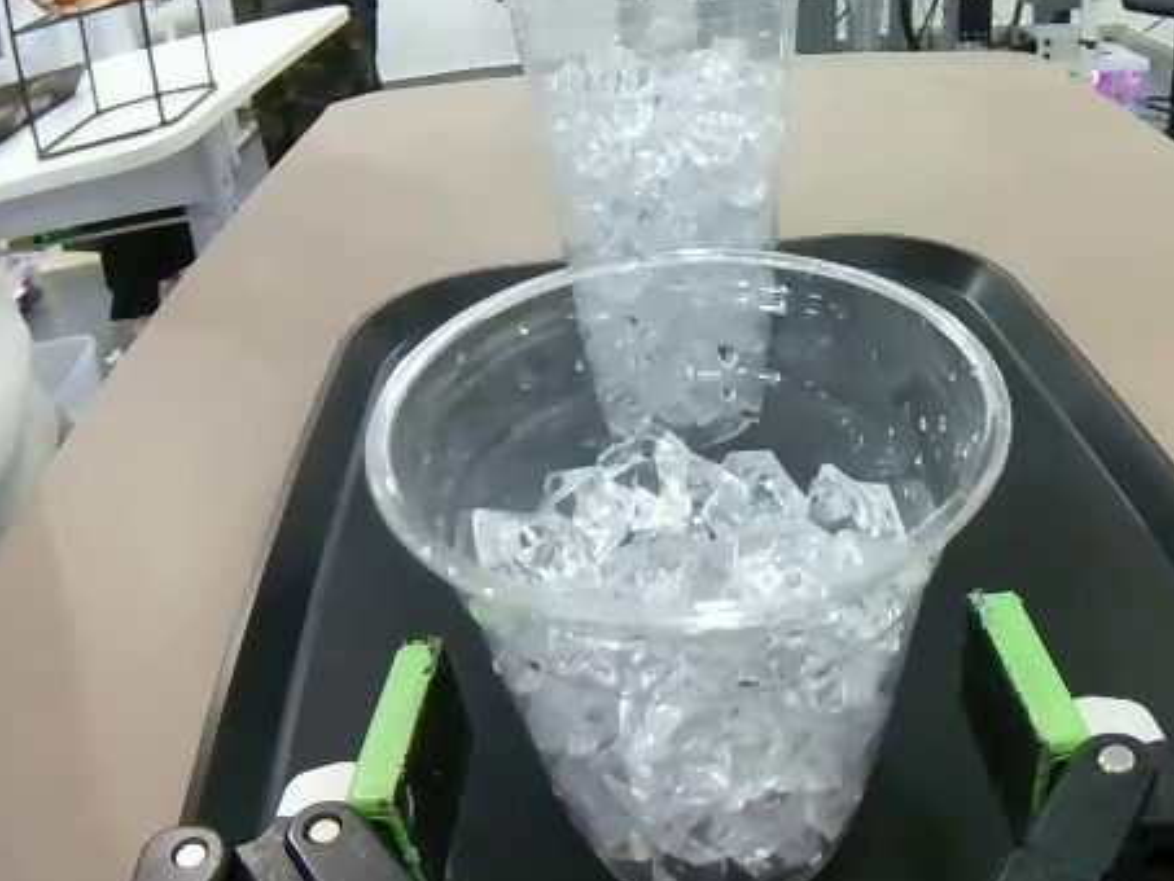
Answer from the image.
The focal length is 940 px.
Width of the iced cup at (701, 643) please.
(A) 8cm (B) 5cm (C) 14cm (D) 3cm
A
When you look at this picture and think about how far things are from the camera, which would you say is nearer, the iced cup at (701, 643) or the black tray at (1154, 615)?
(A) the black tray (B) the iced cup
B
